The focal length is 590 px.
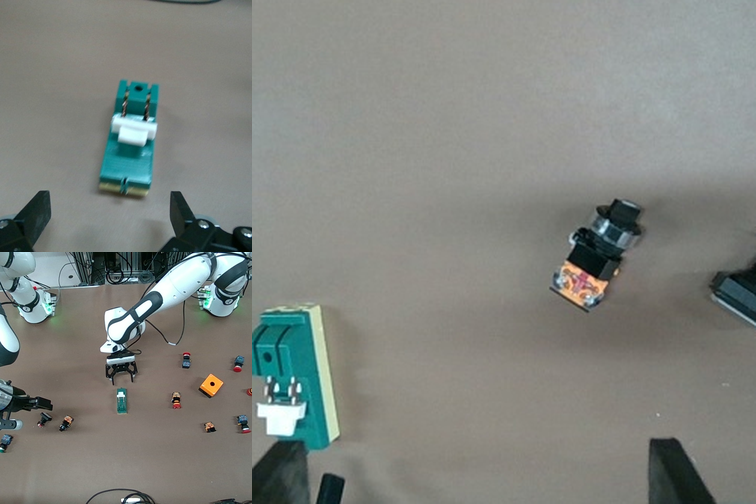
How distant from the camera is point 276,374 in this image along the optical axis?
46.5cm

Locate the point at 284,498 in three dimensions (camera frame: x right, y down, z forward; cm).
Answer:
(-5.2, 5.8, 13.8)

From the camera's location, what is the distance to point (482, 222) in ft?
1.445

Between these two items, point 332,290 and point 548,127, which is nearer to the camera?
point 548,127

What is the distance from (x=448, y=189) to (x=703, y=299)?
0.202 metres

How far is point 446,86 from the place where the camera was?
1.409ft

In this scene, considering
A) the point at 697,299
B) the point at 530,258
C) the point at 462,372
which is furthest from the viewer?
the point at 462,372

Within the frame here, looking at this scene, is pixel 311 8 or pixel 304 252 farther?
pixel 304 252

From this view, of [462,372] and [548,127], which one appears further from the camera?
[462,372]

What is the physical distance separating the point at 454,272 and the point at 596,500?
0.210 metres

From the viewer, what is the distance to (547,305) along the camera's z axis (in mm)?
437

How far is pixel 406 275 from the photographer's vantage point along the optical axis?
0.467m

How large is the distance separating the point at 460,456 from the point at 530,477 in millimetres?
60

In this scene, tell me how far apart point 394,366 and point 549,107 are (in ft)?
0.798

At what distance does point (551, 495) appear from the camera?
466mm

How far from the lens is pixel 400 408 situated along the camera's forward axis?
1.615 feet

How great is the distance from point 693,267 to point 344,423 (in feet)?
1.058

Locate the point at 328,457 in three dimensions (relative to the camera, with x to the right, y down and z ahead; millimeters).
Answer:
(-157, 184, 525)

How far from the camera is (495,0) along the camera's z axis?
408 millimetres

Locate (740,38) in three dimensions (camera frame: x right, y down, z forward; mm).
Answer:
(151, -136, 366)

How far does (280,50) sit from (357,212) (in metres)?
0.141

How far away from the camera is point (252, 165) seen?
0.489 m

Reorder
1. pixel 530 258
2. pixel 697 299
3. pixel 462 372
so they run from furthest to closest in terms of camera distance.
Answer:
pixel 462 372 > pixel 530 258 > pixel 697 299
